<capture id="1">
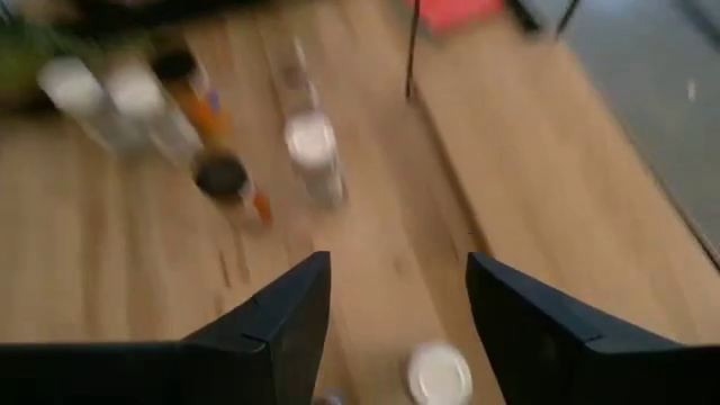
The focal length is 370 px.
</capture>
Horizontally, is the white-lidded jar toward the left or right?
left
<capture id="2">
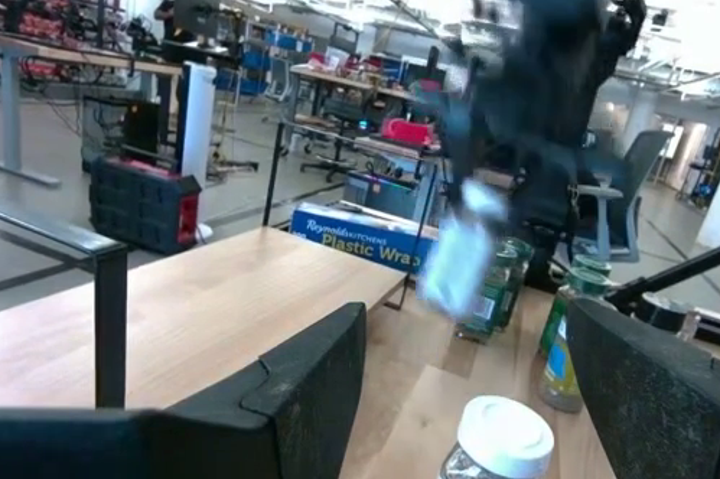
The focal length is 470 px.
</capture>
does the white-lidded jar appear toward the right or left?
right
